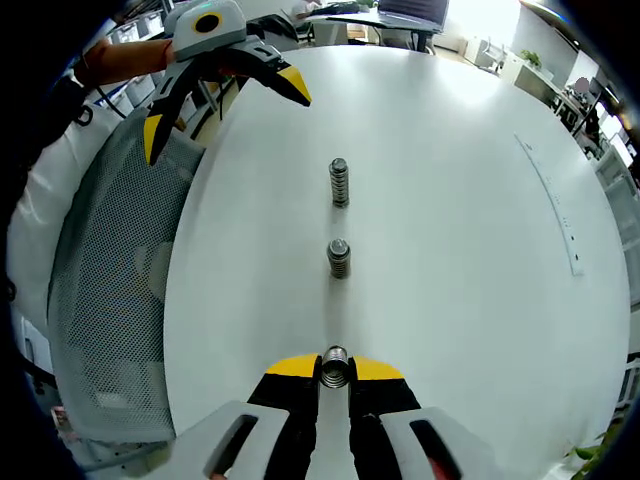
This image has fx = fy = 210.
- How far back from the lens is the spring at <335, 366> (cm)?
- about 10.3 cm
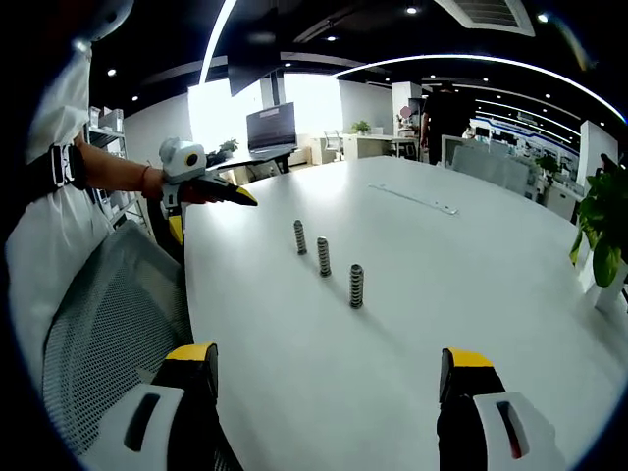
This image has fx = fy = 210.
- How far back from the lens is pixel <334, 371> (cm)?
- about 17.8 cm
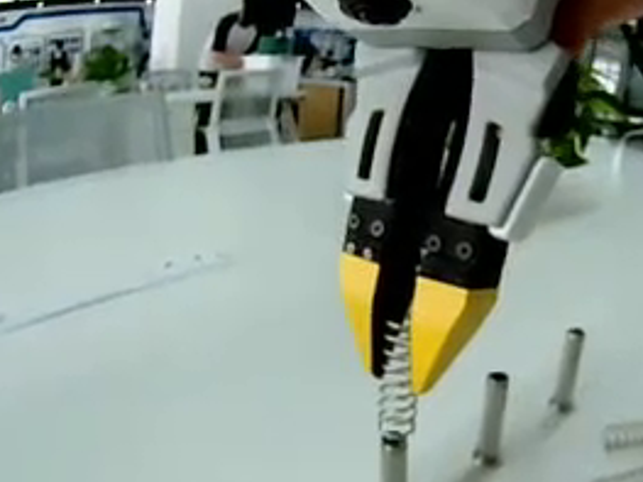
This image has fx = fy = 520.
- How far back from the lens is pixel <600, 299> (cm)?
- about 45.3 cm
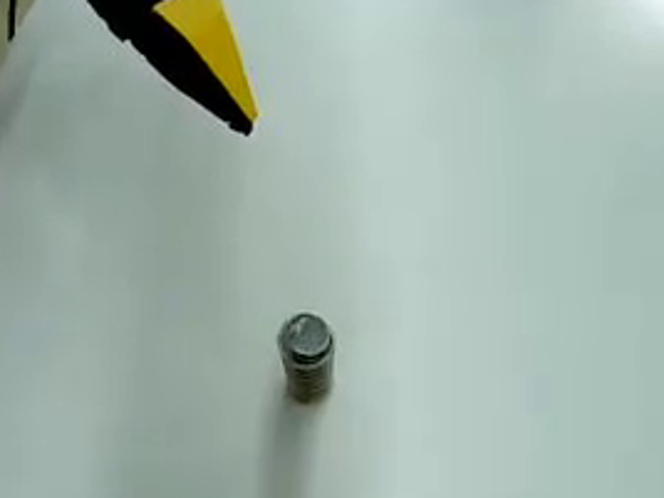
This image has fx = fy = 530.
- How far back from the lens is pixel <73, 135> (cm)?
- about 24.5 cm
